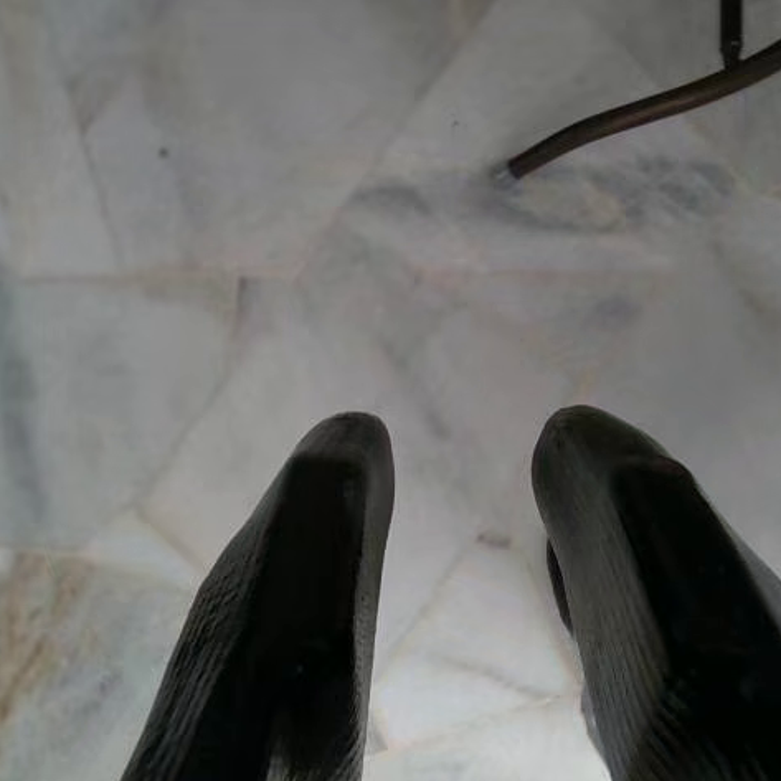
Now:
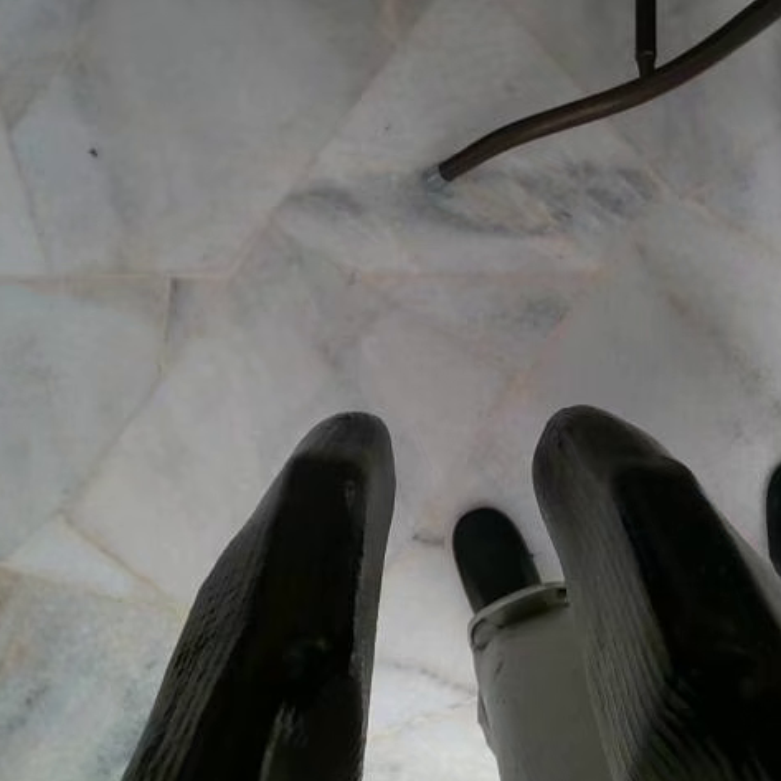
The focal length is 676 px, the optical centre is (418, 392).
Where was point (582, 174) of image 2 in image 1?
[655, 169]
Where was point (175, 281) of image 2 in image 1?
[243, 279]
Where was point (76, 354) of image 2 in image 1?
[147, 351]
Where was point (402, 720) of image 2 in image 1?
[466, 721]
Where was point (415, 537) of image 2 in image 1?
[480, 538]
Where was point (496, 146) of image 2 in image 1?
[568, 142]
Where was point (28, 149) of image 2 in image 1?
[101, 150]
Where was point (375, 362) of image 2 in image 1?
[441, 361]
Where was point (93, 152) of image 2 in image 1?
[163, 152]
